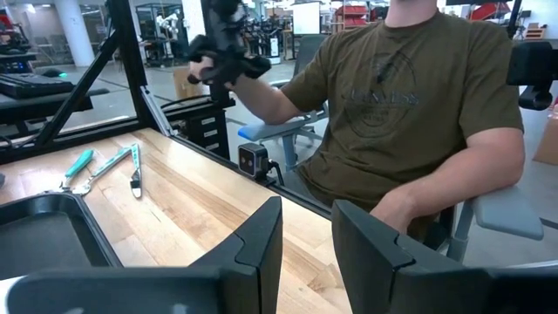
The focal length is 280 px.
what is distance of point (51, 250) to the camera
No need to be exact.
Seen from the camera, point (51, 250) lies at a depth of 13 inches.
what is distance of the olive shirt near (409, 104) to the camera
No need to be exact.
Seen from the camera, the olive shirt near (409, 104) lies at a depth of 19 inches.
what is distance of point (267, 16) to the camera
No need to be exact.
Seen from the camera, point (267, 16) lies at a depth of 147 inches.
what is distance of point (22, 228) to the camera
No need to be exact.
Seen from the camera, point (22, 228) lies at a depth of 14 inches.
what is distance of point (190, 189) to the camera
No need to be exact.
Seen from the camera, point (190, 189) lies at a depth of 17 inches.
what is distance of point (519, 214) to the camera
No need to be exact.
Seen from the camera, point (519, 214) lies at a depth of 14 inches.
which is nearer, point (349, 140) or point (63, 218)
For point (349, 140) versus point (63, 218), closer to the camera is point (63, 218).
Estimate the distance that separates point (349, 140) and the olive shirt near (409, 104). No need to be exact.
The distance separating point (349, 140) and the olive shirt near (409, 104) is roughly 5 inches.
